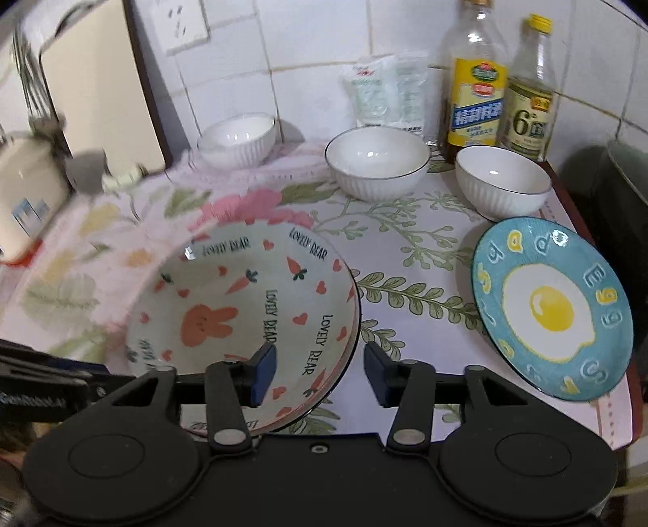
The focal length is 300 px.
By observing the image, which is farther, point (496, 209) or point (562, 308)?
point (496, 209)

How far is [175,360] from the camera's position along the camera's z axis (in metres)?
0.236

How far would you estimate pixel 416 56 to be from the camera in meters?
0.329

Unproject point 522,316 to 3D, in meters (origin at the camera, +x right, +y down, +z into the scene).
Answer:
(0.192, 0.048, 0.242)

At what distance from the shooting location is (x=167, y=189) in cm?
44.6

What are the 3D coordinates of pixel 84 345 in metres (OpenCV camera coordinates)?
(-0.295, 0.097, 0.275)

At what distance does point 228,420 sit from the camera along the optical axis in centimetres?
5.9

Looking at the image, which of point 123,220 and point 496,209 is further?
point 123,220

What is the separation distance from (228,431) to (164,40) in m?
0.538

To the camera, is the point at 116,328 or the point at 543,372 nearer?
the point at 543,372

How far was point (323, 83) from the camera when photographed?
1.313 ft

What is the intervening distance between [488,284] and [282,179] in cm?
29.8

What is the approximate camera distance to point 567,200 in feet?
1.096

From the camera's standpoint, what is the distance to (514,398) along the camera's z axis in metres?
0.066

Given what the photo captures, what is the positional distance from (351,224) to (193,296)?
18.8 cm

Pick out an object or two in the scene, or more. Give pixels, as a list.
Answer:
- big white plate (351, 345)

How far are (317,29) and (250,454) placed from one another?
46.1 centimetres

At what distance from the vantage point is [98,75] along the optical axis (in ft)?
1.131
